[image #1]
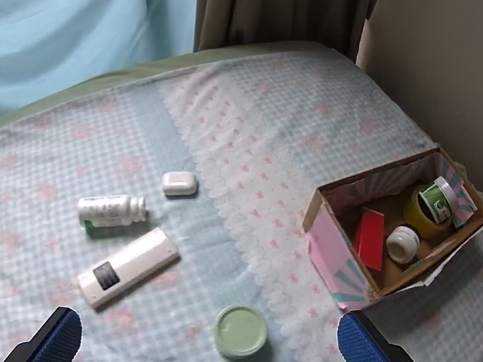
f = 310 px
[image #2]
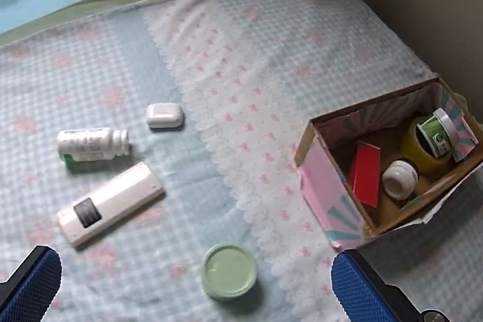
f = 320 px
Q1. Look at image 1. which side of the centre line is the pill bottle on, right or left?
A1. left

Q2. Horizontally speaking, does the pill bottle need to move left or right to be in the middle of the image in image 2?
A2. right

